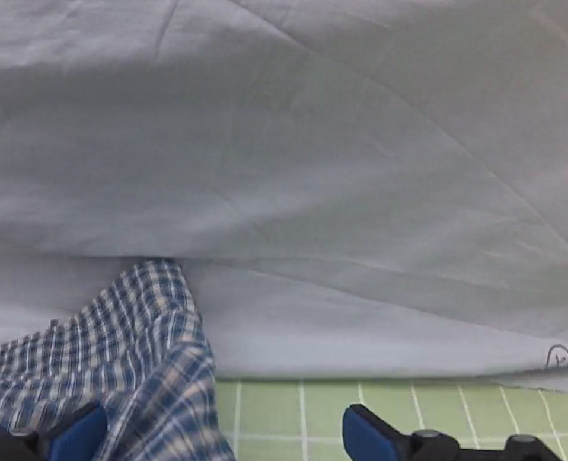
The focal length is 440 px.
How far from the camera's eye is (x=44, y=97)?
0.612 feet

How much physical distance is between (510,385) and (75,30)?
371 millimetres

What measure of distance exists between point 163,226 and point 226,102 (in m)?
0.079

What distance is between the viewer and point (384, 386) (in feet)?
0.943

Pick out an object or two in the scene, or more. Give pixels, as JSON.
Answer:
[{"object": "shirt", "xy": [155, 377]}]

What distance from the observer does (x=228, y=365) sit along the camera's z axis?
0.269 metres

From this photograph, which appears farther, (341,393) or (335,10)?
(341,393)

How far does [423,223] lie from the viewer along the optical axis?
0.261 m

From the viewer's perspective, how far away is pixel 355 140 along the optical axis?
0.739 ft

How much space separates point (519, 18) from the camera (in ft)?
0.618

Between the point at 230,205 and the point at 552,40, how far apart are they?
0.207m

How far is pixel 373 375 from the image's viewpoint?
0.288m

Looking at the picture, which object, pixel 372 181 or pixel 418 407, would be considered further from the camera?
pixel 418 407

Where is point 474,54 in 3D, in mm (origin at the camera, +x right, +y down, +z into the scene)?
(99, -93, 200)

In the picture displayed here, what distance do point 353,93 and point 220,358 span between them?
17.7 centimetres

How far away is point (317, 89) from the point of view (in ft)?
0.678

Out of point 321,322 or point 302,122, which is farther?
point 321,322

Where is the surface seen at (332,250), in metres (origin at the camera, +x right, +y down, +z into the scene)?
(0.029, 0.012, 0.265)
